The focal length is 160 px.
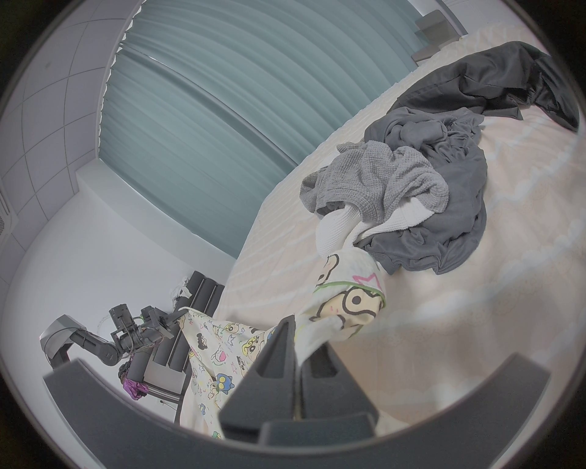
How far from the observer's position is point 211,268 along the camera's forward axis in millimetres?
2001

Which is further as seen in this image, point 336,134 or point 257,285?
point 336,134

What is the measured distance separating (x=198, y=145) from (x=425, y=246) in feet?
5.597

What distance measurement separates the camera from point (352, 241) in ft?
0.654

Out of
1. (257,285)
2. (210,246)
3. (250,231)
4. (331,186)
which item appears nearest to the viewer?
(331,186)

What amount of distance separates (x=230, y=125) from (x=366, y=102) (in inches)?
42.18

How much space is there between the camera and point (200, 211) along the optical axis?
176.4cm

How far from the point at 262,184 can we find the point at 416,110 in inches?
55.87

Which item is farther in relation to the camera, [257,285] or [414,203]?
[257,285]

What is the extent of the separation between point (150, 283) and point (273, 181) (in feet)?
6.225

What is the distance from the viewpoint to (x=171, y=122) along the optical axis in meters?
1.050

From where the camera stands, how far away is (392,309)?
14.4cm

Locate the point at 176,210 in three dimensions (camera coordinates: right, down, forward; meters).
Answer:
(-1.516, -0.322, 1.766)

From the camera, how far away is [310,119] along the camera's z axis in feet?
3.353

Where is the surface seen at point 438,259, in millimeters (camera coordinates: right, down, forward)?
(148, 25, 125)

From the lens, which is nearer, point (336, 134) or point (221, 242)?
point (336, 134)

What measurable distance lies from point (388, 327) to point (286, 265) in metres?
0.272

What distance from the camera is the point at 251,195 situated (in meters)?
1.570

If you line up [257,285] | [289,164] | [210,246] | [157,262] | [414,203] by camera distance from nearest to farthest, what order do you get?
1. [414,203]
2. [257,285]
3. [289,164]
4. [157,262]
5. [210,246]

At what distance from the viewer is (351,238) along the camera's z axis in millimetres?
201

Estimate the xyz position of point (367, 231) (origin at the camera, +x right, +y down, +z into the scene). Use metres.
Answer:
(0.097, -0.004, 0.193)

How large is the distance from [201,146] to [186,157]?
242mm

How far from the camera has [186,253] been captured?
1843 millimetres
